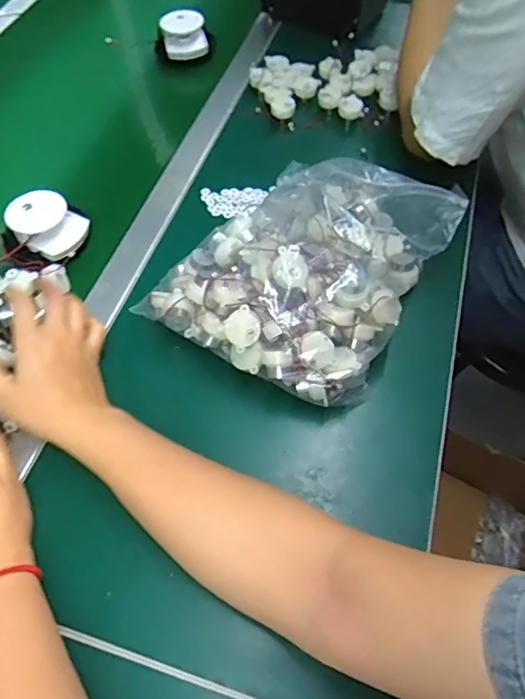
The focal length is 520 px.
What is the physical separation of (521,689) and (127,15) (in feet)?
4.67

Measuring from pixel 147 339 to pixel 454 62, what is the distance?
41.0 cm

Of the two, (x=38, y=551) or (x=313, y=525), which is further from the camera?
(x=38, y=551)

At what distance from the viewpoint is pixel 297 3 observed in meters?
0.77

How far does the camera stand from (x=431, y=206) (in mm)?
556

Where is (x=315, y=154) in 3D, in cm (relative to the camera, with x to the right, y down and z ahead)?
(7.3, -26.8, 71.7)

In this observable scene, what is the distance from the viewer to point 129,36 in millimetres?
1268

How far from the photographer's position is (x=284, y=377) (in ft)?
1.54

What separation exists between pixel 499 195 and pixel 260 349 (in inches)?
18.56

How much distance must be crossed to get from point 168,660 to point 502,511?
80.0cm

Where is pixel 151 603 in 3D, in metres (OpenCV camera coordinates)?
(-0.086, 0.196, 0.403)

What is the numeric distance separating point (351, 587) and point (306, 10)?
2.564 ft

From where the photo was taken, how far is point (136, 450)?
41.3 cm

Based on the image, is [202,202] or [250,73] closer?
[202,202]

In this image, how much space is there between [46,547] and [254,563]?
173 millimetres

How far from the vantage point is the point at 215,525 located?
14.95 inches

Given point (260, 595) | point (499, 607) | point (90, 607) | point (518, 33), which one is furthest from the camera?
point (518, 33)

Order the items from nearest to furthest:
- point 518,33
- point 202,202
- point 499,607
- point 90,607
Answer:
point 499,607
point 90,607
point 518,33
point 202,202

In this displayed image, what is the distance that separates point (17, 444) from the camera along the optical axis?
1.567 feet

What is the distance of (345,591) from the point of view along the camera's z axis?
0.34 m

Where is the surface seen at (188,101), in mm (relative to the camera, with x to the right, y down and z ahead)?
(-127, -424, 892)

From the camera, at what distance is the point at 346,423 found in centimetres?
49.1

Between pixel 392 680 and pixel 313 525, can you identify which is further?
pixel 313 525
